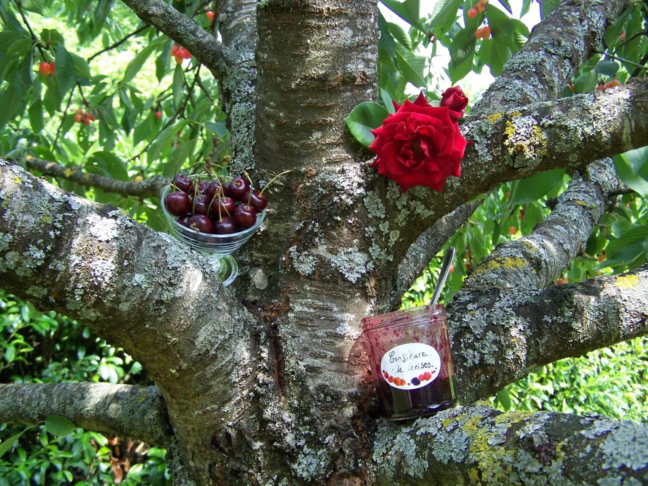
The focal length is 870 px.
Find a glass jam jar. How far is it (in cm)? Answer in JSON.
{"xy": [410, 361], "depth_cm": 81.8}
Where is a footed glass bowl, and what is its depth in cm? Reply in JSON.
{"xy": [212, 242], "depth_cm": 86.0}
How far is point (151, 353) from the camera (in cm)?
77.2
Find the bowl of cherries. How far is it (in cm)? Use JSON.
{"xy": [214, 216], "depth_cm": 87.0}
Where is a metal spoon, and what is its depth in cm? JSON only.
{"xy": [443, 275], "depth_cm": 89.4}
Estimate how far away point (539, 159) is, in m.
0.841
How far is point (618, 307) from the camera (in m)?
0.900
